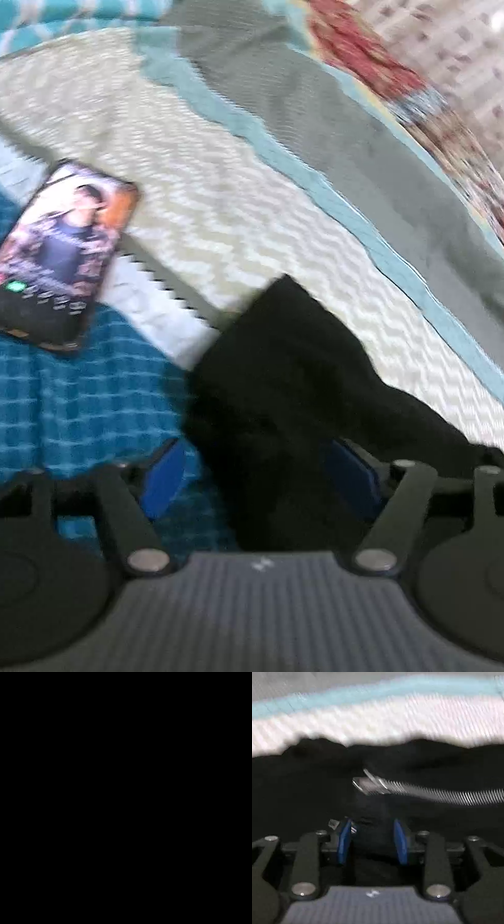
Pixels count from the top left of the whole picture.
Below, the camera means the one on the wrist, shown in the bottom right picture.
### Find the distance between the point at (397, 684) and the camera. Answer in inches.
About 20.2 in from the camera.

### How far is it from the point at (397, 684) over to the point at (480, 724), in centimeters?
Straight line: 26.8 cm.

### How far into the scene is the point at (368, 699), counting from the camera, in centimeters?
It's roughly 48.7 cm from the lens.

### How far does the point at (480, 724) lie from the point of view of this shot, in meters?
0.338 m from the camera.

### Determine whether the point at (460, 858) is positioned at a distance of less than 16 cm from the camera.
Yes.

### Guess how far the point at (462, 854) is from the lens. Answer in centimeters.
8.9 cm, roughly.

